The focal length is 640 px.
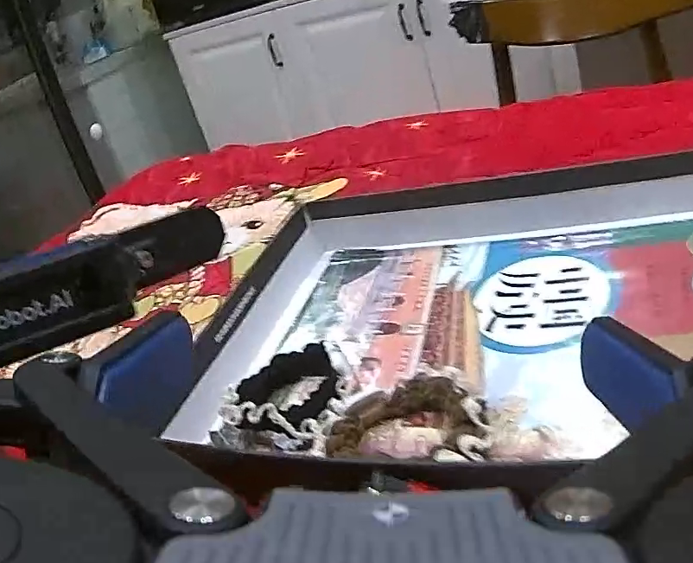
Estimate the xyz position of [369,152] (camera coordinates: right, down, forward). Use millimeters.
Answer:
(21, -120, 595)

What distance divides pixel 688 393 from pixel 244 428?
0.23 m

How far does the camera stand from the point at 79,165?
192.8 centimetres

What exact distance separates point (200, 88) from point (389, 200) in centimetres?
191.9

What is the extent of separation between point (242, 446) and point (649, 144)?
0.36 metres

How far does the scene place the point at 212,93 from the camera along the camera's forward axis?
2.14 metres

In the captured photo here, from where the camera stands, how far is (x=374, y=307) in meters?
0.37

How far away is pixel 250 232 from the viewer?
528 mm

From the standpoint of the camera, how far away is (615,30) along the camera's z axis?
978 millimetres

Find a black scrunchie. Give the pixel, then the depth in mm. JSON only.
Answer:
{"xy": [284, 380], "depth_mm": 330}

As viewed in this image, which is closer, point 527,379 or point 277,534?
point 277,534

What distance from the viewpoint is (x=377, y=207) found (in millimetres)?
421

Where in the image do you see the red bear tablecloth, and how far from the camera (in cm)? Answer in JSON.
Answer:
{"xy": [617, 125], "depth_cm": 47.7}

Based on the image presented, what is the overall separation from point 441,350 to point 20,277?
0.729 ft

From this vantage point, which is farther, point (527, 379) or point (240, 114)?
point (240, 114)

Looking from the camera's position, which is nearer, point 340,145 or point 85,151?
point 340,145

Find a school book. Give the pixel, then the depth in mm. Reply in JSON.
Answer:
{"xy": [582, 298], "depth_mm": 316}

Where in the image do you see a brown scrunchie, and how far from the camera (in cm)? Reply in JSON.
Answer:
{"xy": [406, 406], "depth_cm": 28.8}

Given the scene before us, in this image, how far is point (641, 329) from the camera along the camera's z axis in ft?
0.93

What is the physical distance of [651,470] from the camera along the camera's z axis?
0.06 metres

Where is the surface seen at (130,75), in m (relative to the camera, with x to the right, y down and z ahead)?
(-0.786, -0.707, 2.133)
